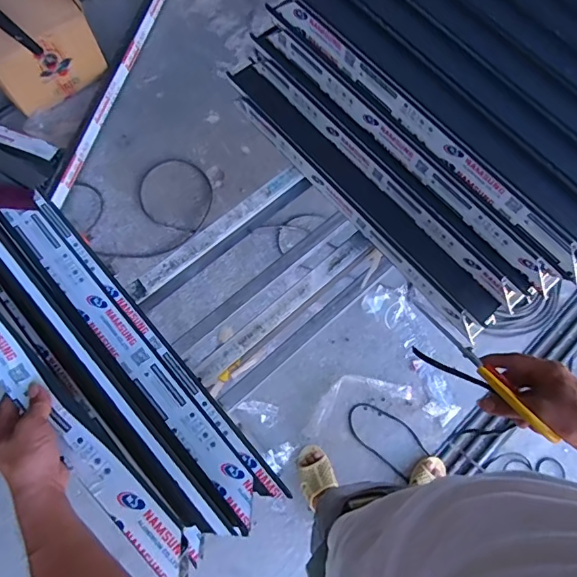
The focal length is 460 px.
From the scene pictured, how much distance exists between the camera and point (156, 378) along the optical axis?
614 mm

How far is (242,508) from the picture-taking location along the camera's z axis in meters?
0.565

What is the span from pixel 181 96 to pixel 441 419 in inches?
57.58

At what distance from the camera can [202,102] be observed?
1.723m

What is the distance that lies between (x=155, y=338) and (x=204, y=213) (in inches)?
40.10

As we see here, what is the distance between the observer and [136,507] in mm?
487

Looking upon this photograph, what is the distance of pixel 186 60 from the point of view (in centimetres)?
177.6

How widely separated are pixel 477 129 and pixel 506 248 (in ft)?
0.538

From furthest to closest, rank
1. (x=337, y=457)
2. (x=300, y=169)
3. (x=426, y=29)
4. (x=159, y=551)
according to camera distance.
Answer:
(x=337, y=457) → (x=300, y=169) → (x=426, y=29) → (x=159, y=551)

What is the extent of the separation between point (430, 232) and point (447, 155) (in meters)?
0.125

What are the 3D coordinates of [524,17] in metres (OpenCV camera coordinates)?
(0.342, -0.393, 0.662)

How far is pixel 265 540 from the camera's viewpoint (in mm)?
1283

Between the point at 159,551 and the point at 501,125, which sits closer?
the point at 159,551

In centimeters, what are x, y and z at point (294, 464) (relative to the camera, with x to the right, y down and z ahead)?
(1.8, 50.3, 130.2)

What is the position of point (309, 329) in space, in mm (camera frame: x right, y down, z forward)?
(68, 131, 1454)

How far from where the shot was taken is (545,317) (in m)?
1.500

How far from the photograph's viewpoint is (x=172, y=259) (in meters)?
0.727

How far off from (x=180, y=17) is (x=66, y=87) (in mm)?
538

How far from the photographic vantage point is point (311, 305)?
1.467m

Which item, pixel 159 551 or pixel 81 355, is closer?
pixel 159 551

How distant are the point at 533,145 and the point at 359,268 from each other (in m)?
0.890

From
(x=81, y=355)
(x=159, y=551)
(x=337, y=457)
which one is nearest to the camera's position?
(x=159, y=551)

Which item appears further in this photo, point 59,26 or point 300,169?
point 59,26
